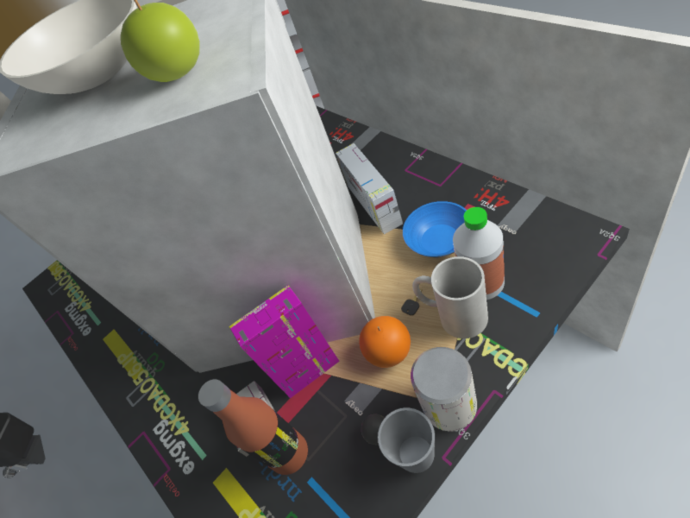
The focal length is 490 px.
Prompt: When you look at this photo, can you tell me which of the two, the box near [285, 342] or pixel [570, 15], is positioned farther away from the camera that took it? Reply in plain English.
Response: It would be pixel [570, 15].

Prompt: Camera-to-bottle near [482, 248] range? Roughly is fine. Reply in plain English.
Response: About 26 inches from the camera.

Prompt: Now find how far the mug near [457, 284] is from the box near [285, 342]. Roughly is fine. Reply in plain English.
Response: About 11 inches, straight-line.

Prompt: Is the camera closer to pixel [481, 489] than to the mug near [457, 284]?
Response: No

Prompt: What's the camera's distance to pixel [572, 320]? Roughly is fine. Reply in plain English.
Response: 54 inches or so.

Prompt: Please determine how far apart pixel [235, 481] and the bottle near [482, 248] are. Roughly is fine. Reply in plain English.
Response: The distance is about 19 inches.

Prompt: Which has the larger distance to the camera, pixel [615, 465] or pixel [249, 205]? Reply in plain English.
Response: Pixel [615, 465], by depth.

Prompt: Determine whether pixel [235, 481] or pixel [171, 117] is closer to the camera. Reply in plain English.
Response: Pixel [171, 117] is nearer the lens.

